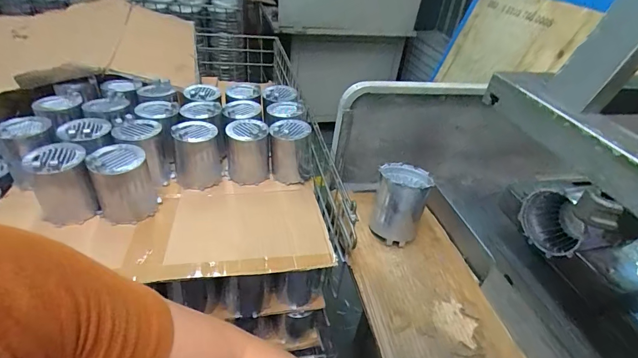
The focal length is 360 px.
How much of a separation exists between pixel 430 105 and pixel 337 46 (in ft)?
4.917

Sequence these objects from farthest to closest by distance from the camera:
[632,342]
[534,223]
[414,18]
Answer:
[414,18]
[534,223]
[632,342]

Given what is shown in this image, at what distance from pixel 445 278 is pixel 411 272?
0.190 feet

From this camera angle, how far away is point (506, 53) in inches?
60.94

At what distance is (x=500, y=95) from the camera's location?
44.7 centimetres

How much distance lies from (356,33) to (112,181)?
1711 millimetres

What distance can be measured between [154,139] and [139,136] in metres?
0.029

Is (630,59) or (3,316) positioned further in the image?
(630,59)

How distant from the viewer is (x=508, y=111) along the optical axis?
0.441 m

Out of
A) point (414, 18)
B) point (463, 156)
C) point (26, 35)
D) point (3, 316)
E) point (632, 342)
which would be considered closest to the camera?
point (3, 316)

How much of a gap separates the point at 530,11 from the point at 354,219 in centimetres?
141.5

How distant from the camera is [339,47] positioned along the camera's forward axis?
6.851 ft

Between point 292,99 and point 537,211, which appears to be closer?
point 537,211

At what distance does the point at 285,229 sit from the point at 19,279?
543mm

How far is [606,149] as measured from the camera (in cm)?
32.6

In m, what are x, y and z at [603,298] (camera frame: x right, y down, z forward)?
(0.357, 0.150, 0.449)

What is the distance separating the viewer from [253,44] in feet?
4.423

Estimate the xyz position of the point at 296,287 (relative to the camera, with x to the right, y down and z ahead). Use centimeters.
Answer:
(-4.3, 20.6, 67.5)

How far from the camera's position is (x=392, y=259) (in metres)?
0.618

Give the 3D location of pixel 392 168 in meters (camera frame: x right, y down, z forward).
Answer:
(0.137, -0.019, 0.664)

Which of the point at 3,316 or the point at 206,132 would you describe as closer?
the point at 3,316

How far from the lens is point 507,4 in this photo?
1.529 metres

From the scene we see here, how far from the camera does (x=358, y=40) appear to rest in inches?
80.31
